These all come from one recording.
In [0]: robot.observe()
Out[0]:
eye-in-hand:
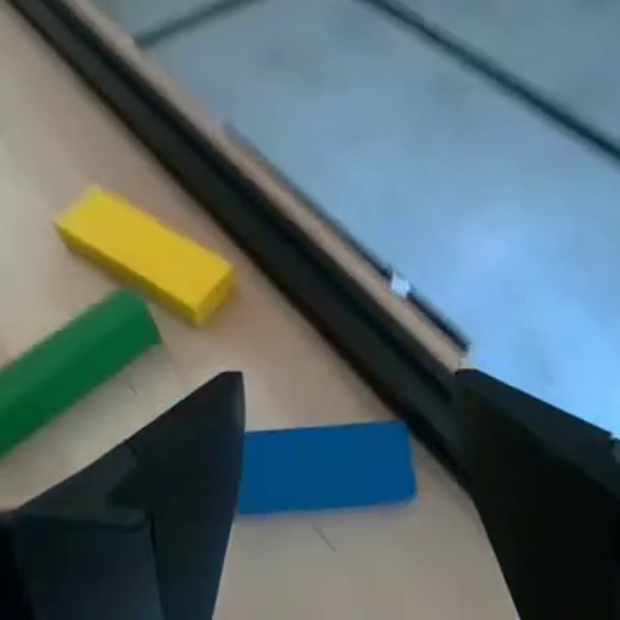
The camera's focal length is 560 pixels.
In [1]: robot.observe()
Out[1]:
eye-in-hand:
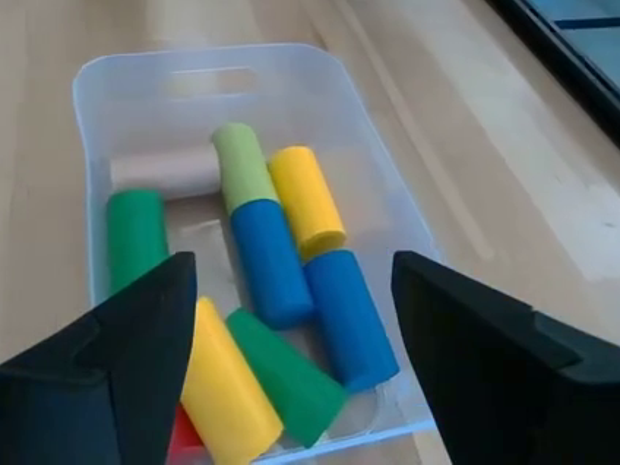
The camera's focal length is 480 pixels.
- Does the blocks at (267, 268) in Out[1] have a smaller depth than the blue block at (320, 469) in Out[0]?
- Nope.
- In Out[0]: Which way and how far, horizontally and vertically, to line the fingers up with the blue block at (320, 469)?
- Left by 0.3 cm, then down by 5.7 cm.
